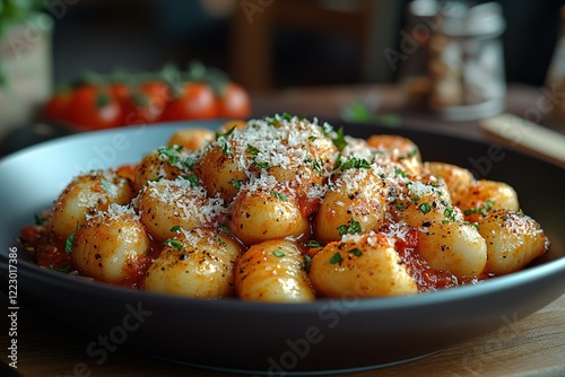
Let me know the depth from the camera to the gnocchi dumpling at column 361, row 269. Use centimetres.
Roughly 36.1 cm from the viewpoint.
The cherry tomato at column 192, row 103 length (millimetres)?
Around 33 mm long.
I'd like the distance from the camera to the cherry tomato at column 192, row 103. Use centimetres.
It's 71.8 cm away.
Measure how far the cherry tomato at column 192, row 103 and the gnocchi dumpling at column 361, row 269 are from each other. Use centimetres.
About 37.1 cm apart.
